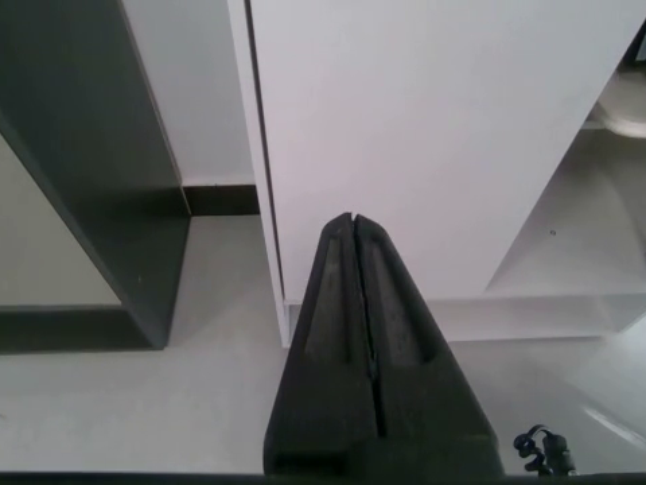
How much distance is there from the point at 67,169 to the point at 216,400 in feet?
1.281

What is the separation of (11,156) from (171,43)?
30.8 cm

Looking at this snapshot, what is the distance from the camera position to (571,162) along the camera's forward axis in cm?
72.4

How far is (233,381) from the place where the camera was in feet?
2.198

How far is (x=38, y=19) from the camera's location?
1.291 ft

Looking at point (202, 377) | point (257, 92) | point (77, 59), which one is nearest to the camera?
point (257, 92)

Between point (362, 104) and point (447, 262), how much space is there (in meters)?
0.251

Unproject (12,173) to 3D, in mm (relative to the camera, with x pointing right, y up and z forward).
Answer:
(-278, 62, 388)

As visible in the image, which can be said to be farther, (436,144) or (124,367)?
(124,367)

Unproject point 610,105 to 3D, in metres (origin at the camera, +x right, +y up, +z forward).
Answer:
(0.284, 0.135, 0.437)

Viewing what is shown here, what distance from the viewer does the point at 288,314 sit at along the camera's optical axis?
631 mm

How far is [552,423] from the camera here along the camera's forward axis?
64.2 cm

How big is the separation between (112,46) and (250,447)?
55.9 cm

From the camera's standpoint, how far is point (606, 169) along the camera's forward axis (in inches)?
27.71

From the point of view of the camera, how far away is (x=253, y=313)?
73.8cm

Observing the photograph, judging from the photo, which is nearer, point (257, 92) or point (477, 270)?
point (257, 92)

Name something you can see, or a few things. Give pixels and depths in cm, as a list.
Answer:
- slippers (637, 108): 43.6 cm

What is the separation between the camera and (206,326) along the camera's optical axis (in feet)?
2.374
